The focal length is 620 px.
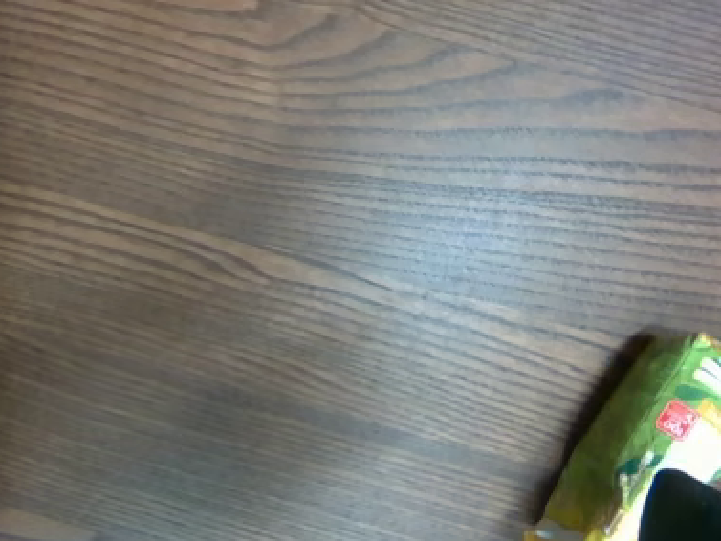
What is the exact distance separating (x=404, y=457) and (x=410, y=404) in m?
0.027

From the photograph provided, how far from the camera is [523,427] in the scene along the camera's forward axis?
0.318m

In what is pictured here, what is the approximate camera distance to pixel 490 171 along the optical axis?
317 mm

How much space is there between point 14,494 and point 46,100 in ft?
0.662

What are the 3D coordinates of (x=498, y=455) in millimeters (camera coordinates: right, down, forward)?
(69, 93, 317)

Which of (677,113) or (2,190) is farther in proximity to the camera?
(677,113)

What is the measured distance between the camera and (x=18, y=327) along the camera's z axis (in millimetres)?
300

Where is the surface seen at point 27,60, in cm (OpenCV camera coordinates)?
(-16.8, -10.6, 30.1)

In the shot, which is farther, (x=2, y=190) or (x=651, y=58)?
(x=651, y=58)

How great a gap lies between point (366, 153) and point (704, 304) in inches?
7.31

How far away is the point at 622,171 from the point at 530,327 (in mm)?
90

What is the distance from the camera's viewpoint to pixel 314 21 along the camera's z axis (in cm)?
31.1

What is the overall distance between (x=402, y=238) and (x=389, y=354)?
0.059 m

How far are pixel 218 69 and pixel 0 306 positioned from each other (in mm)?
163

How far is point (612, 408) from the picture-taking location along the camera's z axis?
30.7 cm

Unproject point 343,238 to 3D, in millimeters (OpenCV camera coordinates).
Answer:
(-9, -16, 312)

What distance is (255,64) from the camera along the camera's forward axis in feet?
1.014

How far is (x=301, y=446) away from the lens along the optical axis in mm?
310

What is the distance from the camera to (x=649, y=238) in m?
0.322

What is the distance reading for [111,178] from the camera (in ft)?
0.997
